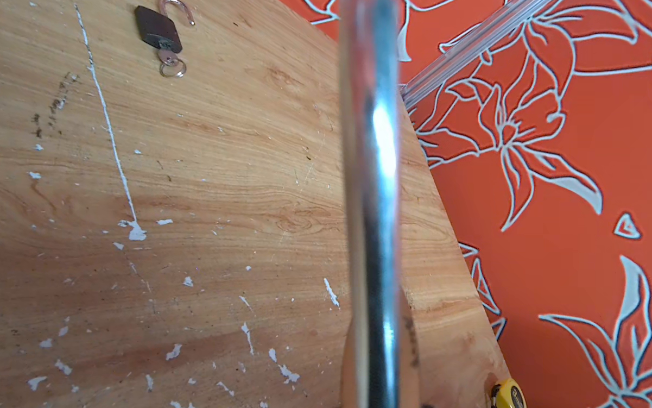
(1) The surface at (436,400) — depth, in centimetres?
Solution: 39.4 centimeters
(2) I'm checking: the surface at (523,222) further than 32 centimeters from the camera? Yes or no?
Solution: Yes
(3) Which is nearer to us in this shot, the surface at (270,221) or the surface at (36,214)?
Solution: The surface at (36,214)
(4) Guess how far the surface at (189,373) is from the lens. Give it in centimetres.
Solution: 23.9 centimeters
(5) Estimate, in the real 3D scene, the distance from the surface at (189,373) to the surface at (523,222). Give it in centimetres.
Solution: 62.2 centimeters
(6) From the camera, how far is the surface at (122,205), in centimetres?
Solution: 26.1 centimeters
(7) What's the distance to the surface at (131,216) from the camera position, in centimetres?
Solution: 26.2 centimeters
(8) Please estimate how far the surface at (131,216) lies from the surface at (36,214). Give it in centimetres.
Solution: 4.7 centimeters
